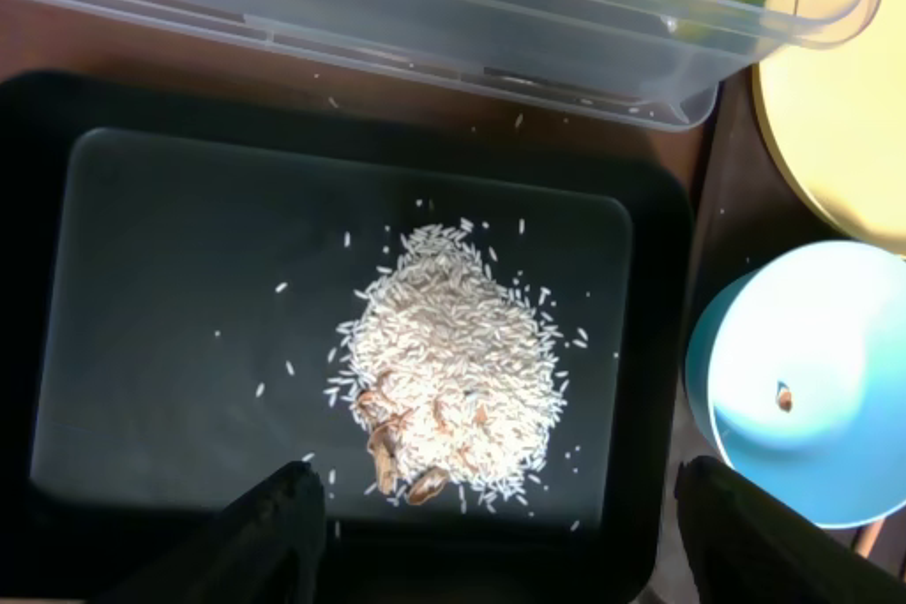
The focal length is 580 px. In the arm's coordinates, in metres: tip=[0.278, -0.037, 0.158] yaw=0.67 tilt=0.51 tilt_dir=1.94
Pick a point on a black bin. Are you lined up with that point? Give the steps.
Black bin: pixel (6, 288)
Where the gripper would land: (431, 372)
Error right in the image ≈ -0.162 m
Error up in the image ≈ 0.034 m
Image right, in the arm's axes = (cos(yaw), sin(yaw)) = (cos(0.67), sin(0.67)) = (0.784, 0.621)
Image up, in the arm's axes = (-sin(yaw), cos(yaw)) = (-0.621, 0.784)
Move = error right × image right + error up × image up = -0.162 × (0.784, 0.621) + 0.034 × (-0.621, 0.784) = (-0.148, -0.074) m
Target = tip + move = (0.278, -0.037) + (-0.148, -0.074) = (0.130, -0.111) m
Length of the move = √((-0.148)² + (-0.074)²) = 0.165 m
Lined up (within 0.02 m)? 0.165 ≥ 0.02, so no
